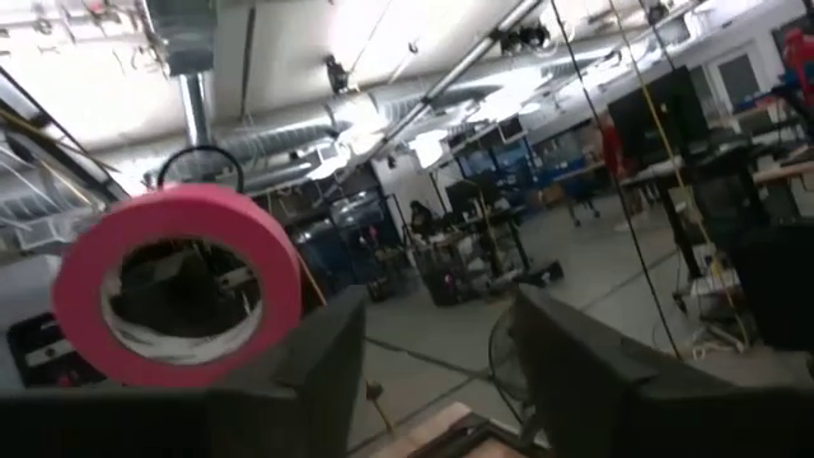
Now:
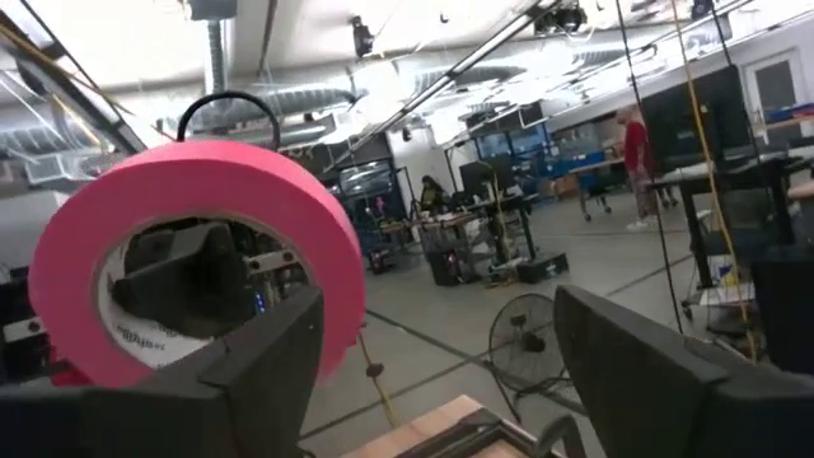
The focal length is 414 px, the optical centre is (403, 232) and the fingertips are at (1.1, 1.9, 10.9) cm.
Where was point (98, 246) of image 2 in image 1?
[100, 270]
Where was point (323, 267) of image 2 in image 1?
[273, 279]
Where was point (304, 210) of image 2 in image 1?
[255, 233]
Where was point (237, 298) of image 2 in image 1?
[214, 308]
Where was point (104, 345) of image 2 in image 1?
[109, 344]
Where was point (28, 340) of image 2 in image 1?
[47, 363]
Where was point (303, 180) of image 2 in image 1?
[252, 208]
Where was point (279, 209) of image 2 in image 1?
[235, 234]
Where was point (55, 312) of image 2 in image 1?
[72, 320]
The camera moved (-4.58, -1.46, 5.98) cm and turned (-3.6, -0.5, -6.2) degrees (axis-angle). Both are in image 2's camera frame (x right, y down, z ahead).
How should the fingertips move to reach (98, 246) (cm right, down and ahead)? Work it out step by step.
In image 1: (100, 270)
Lens distortion: small
With the camera's turn undone = (100, 270) rotated by (3.6, 0.5, 6.2) degrees = (105, 211)
Disparity in y = 211 - 246 = -35 px
Pixels from centre = 211 - 232 = -21 px
Depth = (focal length * move down - pixels from centre * move ahead) / disparity = (414 * (-1.46) - (-21) * 5.98) / (-35) = (-604.44 - (-125.58)) / (-35) = -478.86 / (-35) = 13.7 cm
Right of the camera = (x - centre x) * depth / focal length = (98 - 403) * 13.7 / 414 = -10.1 cm
Down from the camera = (y - centre y) * depth / focal length = (246 - 232) * 13.7 / 414 = 0.5 cm
Offset = (right, down, depth) - fingertips = (-10.1, 0.5, 13.7) - (1.1, 1.9, 10.9) = (-11.2, -1.4, 2.8) cm
Between the fingers? no
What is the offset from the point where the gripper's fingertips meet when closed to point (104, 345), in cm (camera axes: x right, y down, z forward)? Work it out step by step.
In image 1: (109, 344)
Lens distortion: small
With the camera's turn undone = (109, 344) rotated by (3.6, 0.5, 6.2) degrees = (109, 285)
Disparity in y = 285 - 345 = -60 px
Pixels from centre = 285 - 232 = 53 px
Depth = (focal length * move down - pixels from centre * move ahead) / disparity = (414 * (-1.46) - 53 * 5.98) / (-60) = (-604.44 - 316.94) / (-60) = -921.38 / (-60) = 15.4 cm
Right of the camera ≈ -11.3 cm
Down from the camera ≈ 4.2 cm
Offset = (right, down, depth) - fingertips = (-11.3, 4.2, 15.4) - (1.1, 1.9, 10.9) = (-12.4, 2.3, 4.5) cm
Between the fingers? no
